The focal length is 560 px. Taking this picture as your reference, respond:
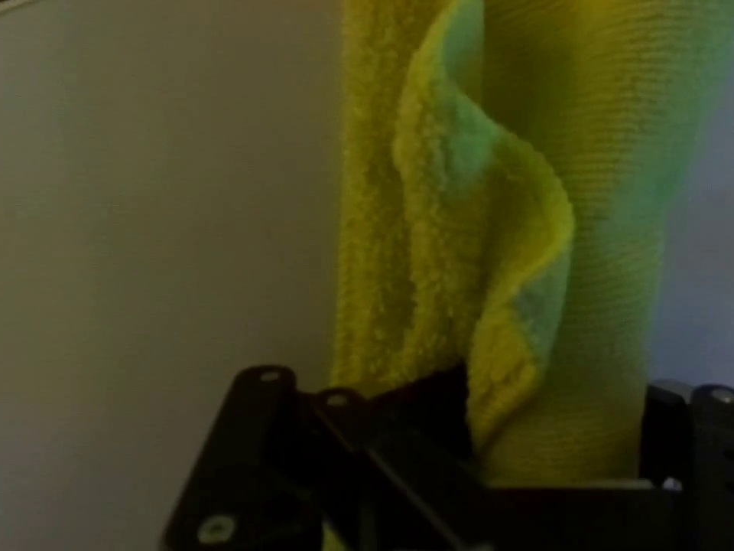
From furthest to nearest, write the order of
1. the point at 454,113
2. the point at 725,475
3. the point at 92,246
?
1. the point at 92,246
2. the point at 454,113
3. the point at 725,475

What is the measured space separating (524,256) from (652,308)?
0.034 m

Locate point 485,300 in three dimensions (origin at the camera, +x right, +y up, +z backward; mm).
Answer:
(28, -6, -131)

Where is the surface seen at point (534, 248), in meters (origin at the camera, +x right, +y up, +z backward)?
(0.037, 0.006, -0.121)

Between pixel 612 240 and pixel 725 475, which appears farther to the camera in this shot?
pixel 612 240

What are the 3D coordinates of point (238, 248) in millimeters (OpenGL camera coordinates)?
(-32, 7, -143)

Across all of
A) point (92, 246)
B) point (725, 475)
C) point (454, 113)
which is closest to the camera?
point (725, 475)

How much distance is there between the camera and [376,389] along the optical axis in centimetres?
14.3

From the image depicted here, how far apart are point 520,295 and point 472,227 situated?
0.063ft

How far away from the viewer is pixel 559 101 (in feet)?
0.405

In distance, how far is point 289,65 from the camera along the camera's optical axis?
0.132 metres

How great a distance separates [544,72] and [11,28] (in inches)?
4.81

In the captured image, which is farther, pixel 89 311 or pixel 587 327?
pixel 89 311

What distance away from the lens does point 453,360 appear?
136mm

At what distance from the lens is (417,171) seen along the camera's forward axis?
0.400ft

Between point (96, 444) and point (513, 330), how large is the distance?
0.380 feet

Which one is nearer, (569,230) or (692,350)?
(569,230)

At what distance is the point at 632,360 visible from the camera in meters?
0.123

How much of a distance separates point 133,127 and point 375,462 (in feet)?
0.319

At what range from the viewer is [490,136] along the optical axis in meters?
0.120

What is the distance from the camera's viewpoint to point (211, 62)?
133 mm

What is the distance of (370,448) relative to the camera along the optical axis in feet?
0.325

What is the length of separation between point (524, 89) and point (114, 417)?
5.30 inches
